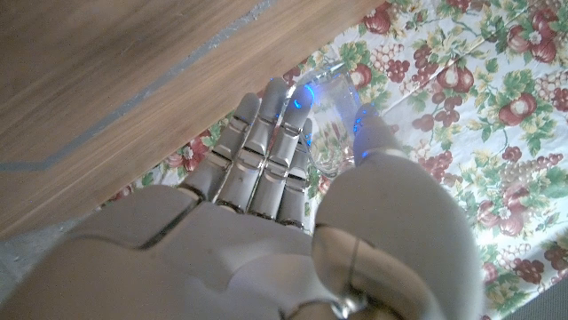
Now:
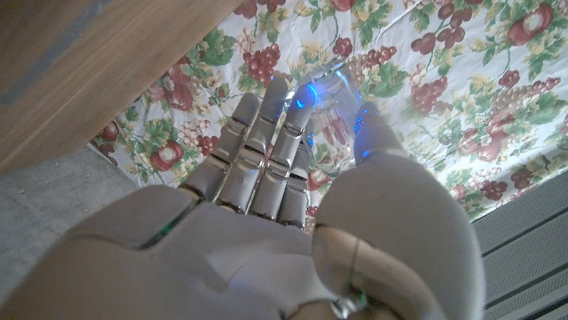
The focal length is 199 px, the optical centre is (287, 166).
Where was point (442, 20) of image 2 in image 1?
[436, 105]
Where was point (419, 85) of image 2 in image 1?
[425, 158]
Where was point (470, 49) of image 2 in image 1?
[467, 128]
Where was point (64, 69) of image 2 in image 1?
[101, 141]
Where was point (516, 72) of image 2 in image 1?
[517, 148]
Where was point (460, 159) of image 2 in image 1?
[481, 233]
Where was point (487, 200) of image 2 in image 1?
[525, 283]
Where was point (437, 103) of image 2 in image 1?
[446, 175]
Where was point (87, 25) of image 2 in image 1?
[133, 106]
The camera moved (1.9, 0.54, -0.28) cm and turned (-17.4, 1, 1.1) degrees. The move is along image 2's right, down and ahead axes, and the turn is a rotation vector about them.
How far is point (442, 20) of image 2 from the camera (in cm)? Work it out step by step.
Match in image 1: (436, 105)
Lens distortion: small, but non-square pixels can throw off triangulation
Depth by eye ≈ 45.2 cm
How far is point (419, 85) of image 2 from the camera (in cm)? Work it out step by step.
Match in image 1: (425, 158)
Lens distortion: small, but non-square pixels can throw off triangulation
Depth by eye ≈ 49.7 cm
